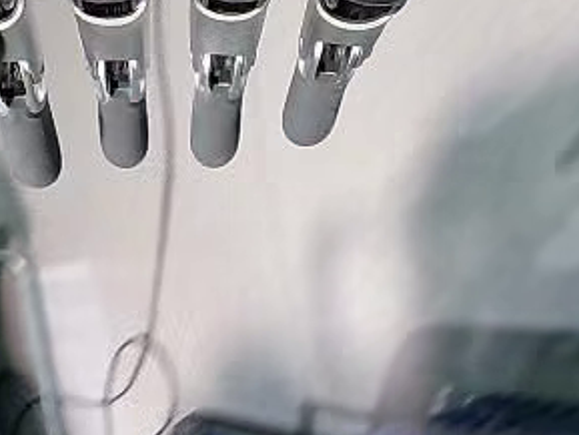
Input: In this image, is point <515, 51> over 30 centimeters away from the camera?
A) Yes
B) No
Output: A
